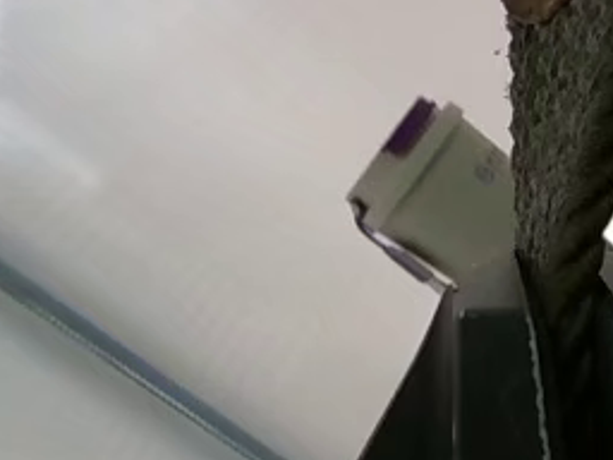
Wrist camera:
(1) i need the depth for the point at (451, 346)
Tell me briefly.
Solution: Maybe 7.1cm.
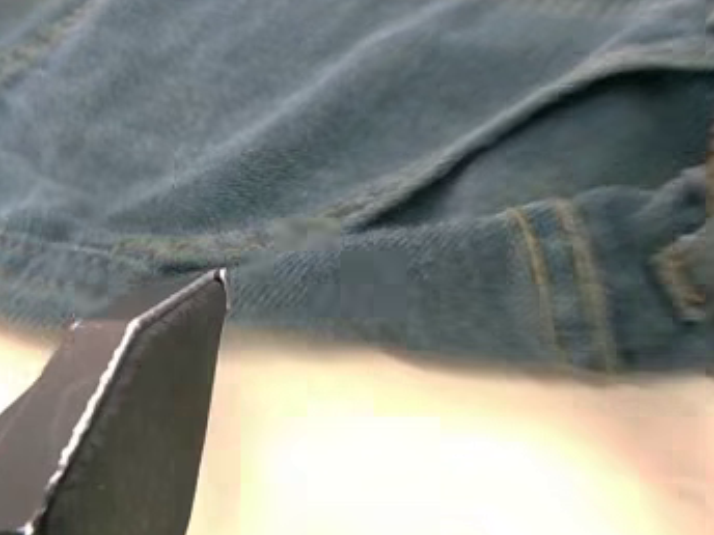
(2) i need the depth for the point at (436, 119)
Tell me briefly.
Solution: Maybe 19.3cm.
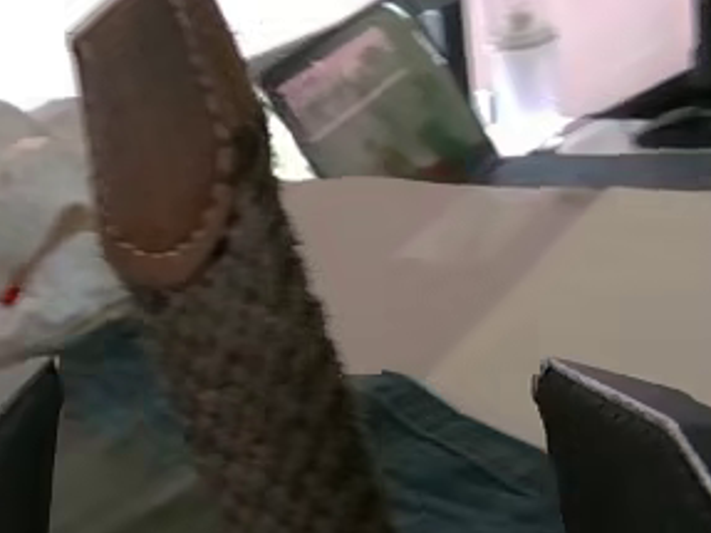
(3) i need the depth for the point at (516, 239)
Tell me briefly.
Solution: Maybe 56.8cm.
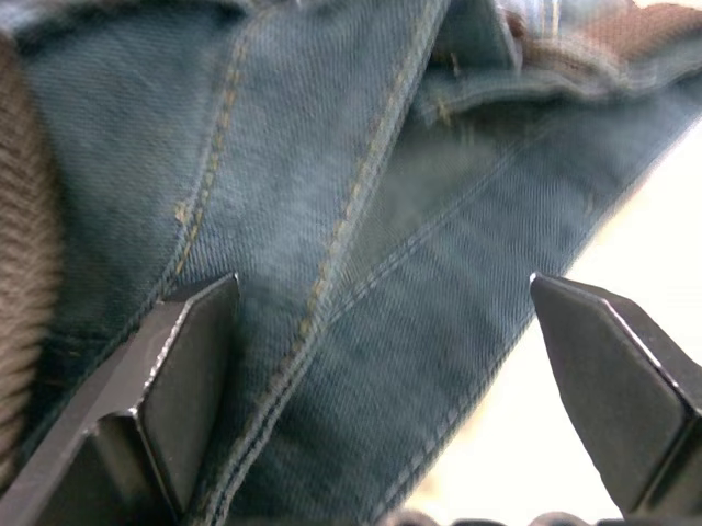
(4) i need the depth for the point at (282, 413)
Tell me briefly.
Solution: Maybe 9.0cm.
